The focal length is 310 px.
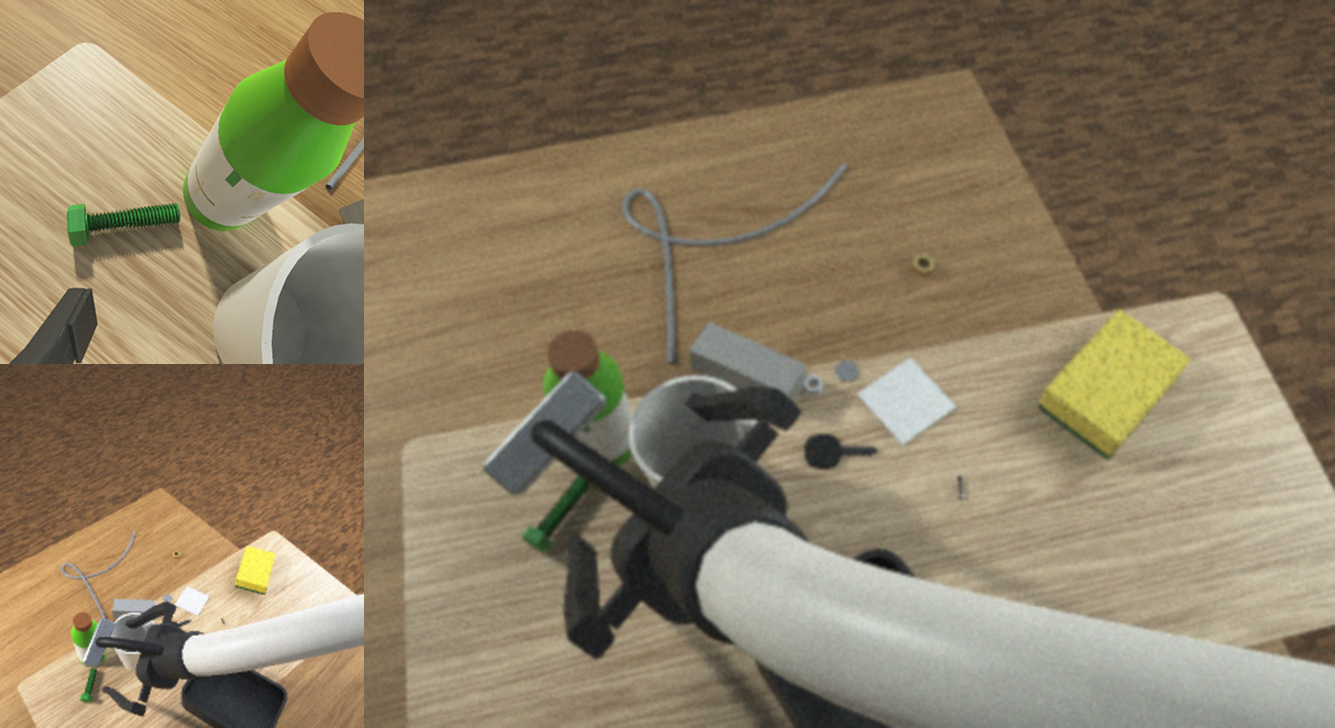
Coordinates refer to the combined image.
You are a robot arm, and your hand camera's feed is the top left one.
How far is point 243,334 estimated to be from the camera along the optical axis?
0.10m

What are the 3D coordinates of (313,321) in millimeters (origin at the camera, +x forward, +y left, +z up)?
(164, -72, -76)

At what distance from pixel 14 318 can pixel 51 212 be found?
0.05 meters

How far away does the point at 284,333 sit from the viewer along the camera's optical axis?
16.7 centimetres

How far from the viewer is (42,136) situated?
18.4 centimetres

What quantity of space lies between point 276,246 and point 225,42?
6.30 inches

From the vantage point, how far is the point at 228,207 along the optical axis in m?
0.14

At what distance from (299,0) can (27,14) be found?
22.6 centimetres

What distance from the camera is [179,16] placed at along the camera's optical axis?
0.787ft

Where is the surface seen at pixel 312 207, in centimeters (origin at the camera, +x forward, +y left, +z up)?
(20.4, -8.9, -1.7)

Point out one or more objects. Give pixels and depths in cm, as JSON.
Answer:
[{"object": "bottle", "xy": [290, 122], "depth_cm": 9.4}, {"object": "cup", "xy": [323, 300], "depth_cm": 15.5}, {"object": "bolt", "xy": [108, 221], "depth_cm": 16.2}]

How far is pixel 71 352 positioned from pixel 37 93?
0.501 feet

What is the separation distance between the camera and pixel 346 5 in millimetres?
290

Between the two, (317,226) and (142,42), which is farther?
(142,42)

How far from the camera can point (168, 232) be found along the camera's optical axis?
179 mm

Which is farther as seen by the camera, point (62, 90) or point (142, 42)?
point (142, 42)

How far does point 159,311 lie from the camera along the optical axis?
0.16m
